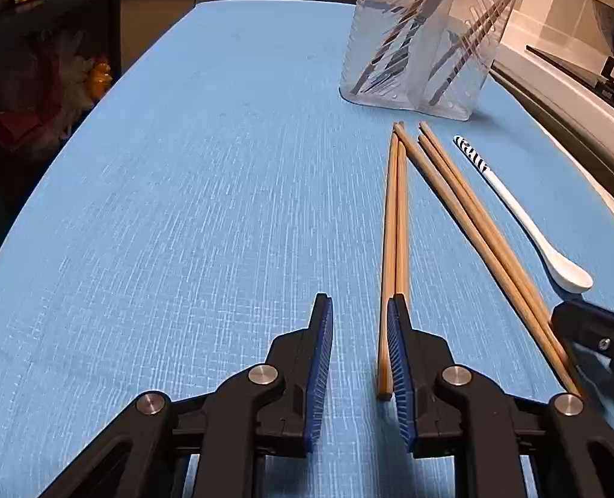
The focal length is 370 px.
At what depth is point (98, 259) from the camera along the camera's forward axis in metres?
0.164

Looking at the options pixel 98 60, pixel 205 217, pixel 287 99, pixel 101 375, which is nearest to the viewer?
pixel 101 375

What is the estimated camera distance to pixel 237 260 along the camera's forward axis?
0.177 metres

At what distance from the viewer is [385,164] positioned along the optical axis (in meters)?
0.256

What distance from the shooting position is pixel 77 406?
11.3 cm

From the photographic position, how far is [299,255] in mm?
184

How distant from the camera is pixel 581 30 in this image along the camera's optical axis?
0.801 meters

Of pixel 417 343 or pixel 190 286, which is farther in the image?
pixel 190 286

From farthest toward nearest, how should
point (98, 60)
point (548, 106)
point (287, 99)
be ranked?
point (98, 60)
point (548, 106)
point (287, 99)

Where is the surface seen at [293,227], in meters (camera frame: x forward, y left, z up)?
(0.198, 0.007, 0.011)

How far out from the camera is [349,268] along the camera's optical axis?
18.3 centimetres

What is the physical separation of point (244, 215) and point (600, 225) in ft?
0.932

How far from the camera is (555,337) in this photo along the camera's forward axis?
155 millimetres

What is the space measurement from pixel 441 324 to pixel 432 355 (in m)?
0.083

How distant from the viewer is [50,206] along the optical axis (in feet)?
0.596

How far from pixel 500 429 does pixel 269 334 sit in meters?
0.108

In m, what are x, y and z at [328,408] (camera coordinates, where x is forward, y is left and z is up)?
(0.131, -0.006, -0.061)

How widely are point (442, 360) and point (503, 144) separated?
308mm

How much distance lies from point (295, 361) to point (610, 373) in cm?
17.6

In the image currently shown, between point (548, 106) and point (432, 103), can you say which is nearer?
point (432, 103)

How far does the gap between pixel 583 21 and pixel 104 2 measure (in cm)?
144.1

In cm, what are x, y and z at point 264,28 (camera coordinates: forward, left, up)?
(47.6, 7.3, 32.1)

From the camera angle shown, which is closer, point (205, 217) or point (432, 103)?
point (205, 217)
